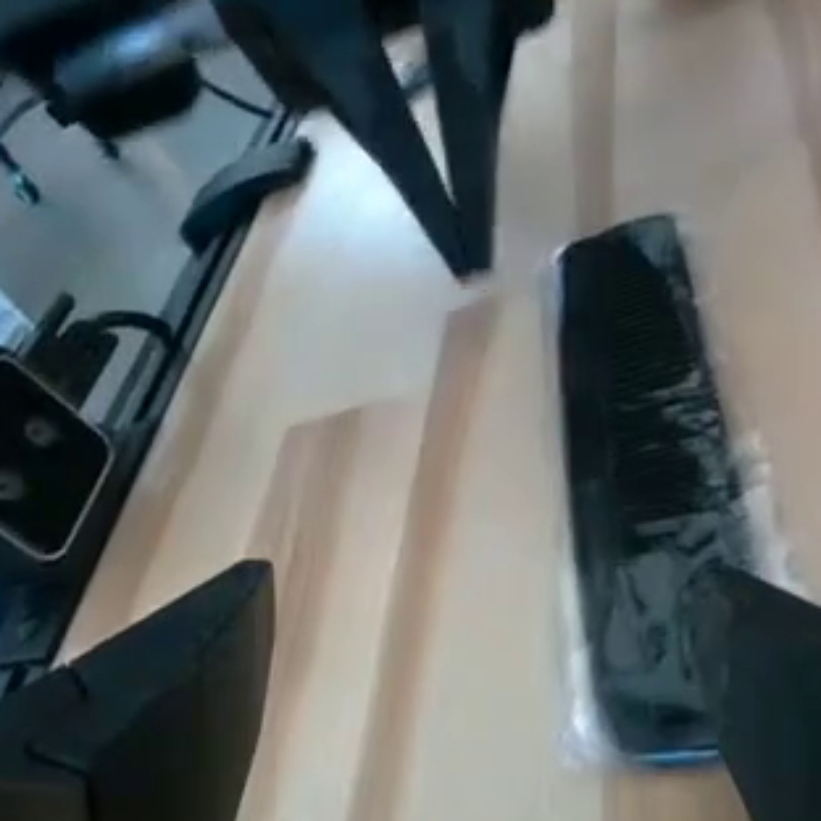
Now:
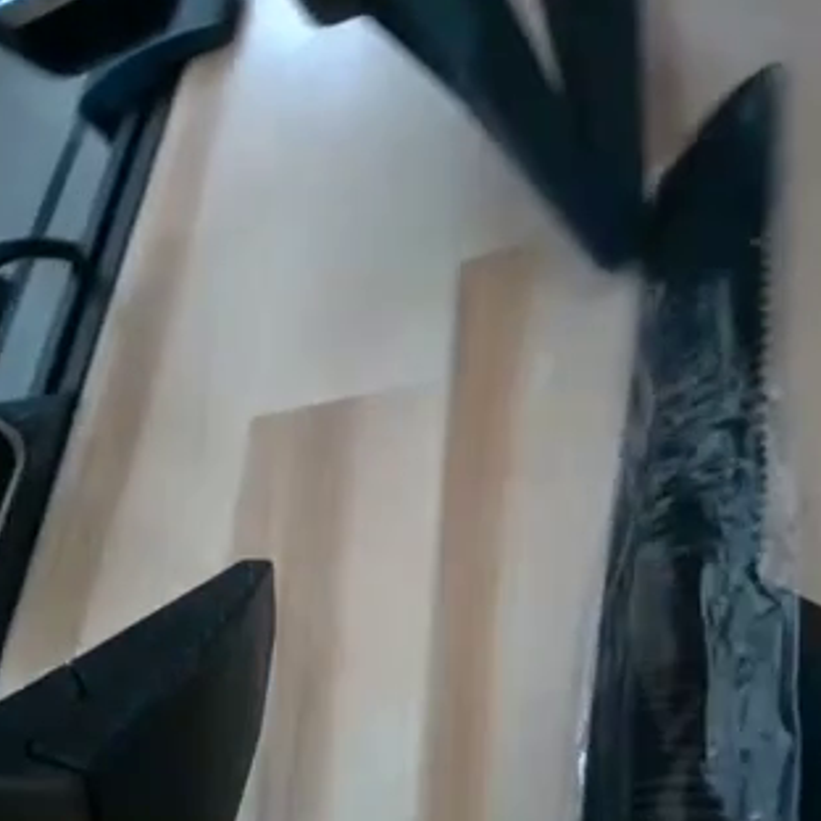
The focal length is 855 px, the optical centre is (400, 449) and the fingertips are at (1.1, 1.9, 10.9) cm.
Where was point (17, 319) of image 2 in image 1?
[117, 369]
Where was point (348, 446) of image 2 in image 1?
[352, 445]
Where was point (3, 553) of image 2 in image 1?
[90, 524]
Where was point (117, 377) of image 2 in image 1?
[188, 411]
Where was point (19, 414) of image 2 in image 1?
[113, 429]
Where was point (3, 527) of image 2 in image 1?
[93, 504]
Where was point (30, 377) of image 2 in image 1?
[122, 415]
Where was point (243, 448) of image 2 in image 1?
[276, 452]
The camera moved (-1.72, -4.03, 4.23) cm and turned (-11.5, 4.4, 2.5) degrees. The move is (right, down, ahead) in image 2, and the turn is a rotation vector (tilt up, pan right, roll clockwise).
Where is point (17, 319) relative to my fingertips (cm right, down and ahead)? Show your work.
Match in image 1: (117, 369)
Lens distortion: small
Without the rotation = (117, 369) rotated by (11.5, -4.4, -2.5) degrees = (22, 200)
Parallax in y = 200 − 319 = -119 px
Pixels from centre = 200 − 449 = -249 px
Depth = (focal length × move down − pixels from centre × move ahead) / parallax = (855 × (-4.03) − (-249) × 4.23) / (-119) = (-3445.65 − (-1053.27)) / (-119) = -2392.38 / (-119) = 20.1 cm
Right of the camera = (x − centre x) × depth / focal length = (17 − 400) × 20.1 / 855 = -9.0 cm
Down from the camera = (y − centre y) × depth / focal length = (319 − 449) × 20.1 / 855 = -3.1 cm
From the fingertips = (right, down, depth) − fingertips = (-9.0, -3.1, 20.1) − (1.1, 1.9, 10.9) = (-10.1, -5.0, 9.2) cm
Between the fingers? no
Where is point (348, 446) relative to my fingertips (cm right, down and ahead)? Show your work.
Match in image 1: (352, 445)
Lens distortion: small
Without the rotation = (352, 445) rotated by (11.5, -4.4, -2.5) degrees = (280, 274)
Parallax in y = 274 − 446 = -172 px
Pixels from centre = 274 − 449 = -175 px
Depth = (focal length × move down − pixels from centre × move ahead) / parallax = (855 × (-4.03) − (-175) × 4.23) / (-172) = (-3445.65 − (-740.25)) / (-172) = -2705.4 / (-172) = 15.7 cm
Right of the camera = (x − centre x) × depth / focal length = (348 − 400) × 15.7 / 855 = -1.0 cm
Down from the camera = (y − centre y) × depth / focal length = (446 − 449) × 15.7 / 855 = -0.1 cm
From the fingertips = (right, down, depth) − fingertips = (-1.0, -0.1, 15.7) − (1.1, 1.9, 10.9) = (-2.1, -2.0, 4.8) cm
Between the fingers? no
